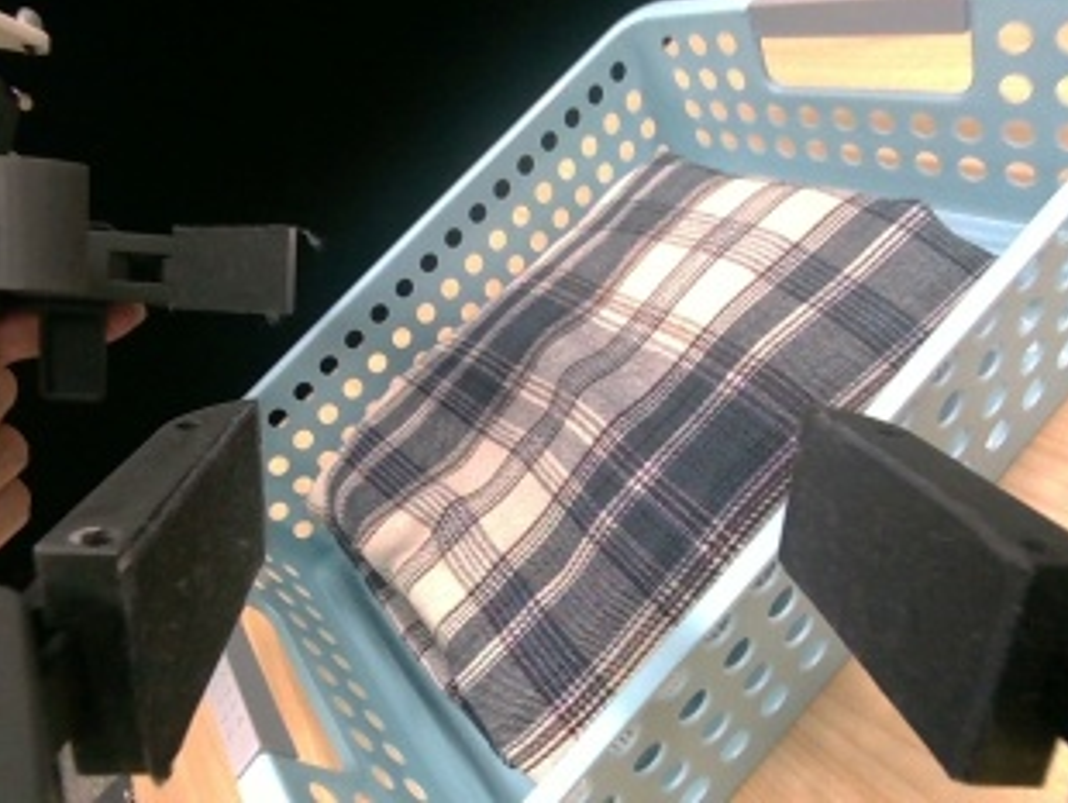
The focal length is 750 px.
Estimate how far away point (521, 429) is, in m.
0.247
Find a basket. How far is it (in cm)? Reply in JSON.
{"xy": [1038, 156], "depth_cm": 22.9}
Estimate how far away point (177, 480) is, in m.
0.077
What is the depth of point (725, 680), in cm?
16.7
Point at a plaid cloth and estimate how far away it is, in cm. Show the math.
Pixel: (549, 484)
Opposite edges: (411, 642), (812, 191)
Size in pixels = √((812 - 411)² + (642 - 191)²) = 603 px
Real size ≈ 19.5 cm
Depth = focal length × real size / size in pixels = 750 × 19.5 / 603 = 24.3 cm
